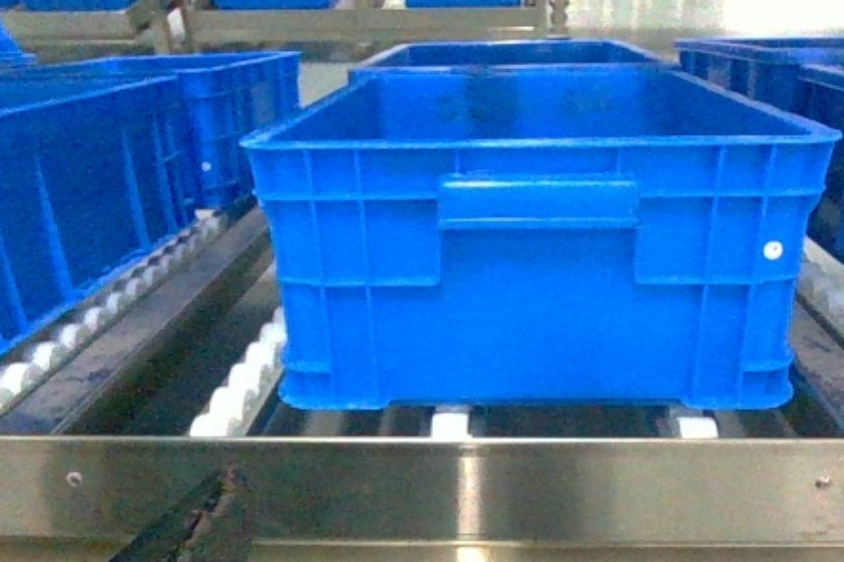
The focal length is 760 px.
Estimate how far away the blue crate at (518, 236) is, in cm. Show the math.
Actual span ~ 28.8 cm
Opposite edges: (275, 238), (803, 235)
Span in pixels = sqrt((803 - 275)**2 + (238 - 235)**2) = 528 px
Distance = focal length * actual span / span in pixels = 760 * 28.8 / 528 = 41.5 cm
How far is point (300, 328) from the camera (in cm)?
44.6
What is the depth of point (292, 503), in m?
0.41
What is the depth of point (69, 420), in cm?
44.4
